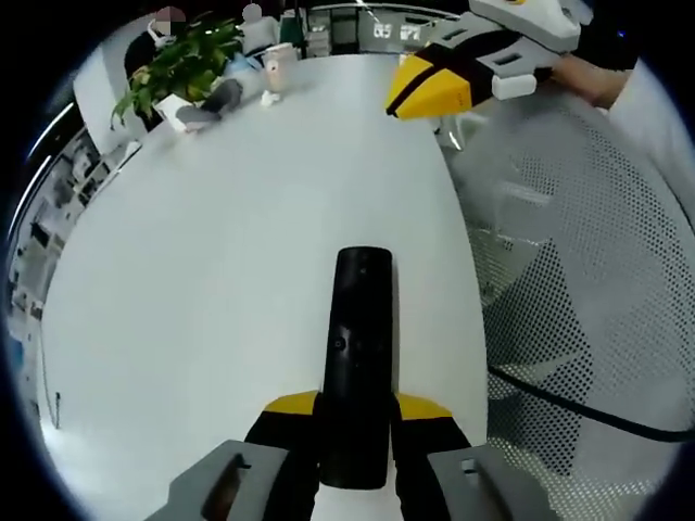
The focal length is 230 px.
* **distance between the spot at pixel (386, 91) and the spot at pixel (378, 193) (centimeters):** 36.5
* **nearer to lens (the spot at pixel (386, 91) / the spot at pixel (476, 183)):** spot at pixel (476, 183)
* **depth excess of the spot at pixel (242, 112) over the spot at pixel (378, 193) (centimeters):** 15.5
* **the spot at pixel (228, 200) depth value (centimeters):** 20.5
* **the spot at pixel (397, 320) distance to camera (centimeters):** 14.4
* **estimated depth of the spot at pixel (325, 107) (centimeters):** 31.5
